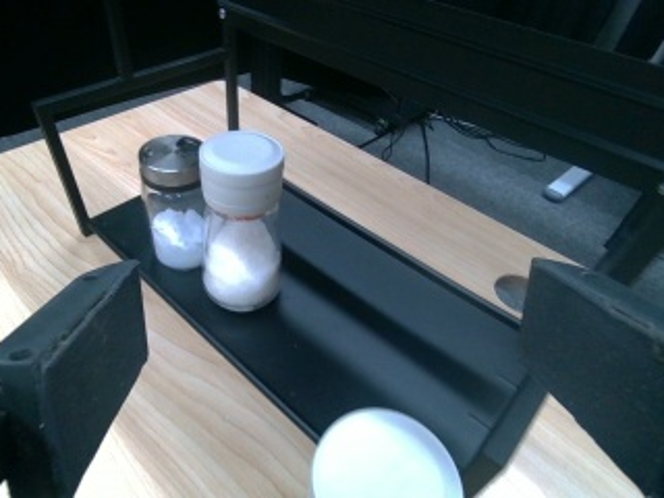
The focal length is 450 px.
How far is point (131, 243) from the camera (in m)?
0.42
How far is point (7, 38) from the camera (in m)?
1.22
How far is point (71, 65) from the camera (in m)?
1.38
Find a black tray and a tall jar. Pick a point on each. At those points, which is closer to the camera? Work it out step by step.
Black tray: at (372, 337), depth ≈ 35.9 cm
Tall jar: at (241, 154), depth ≈ 29.1 cm
Compare the depths: 29.1 < 35.9
Answer: tall jar
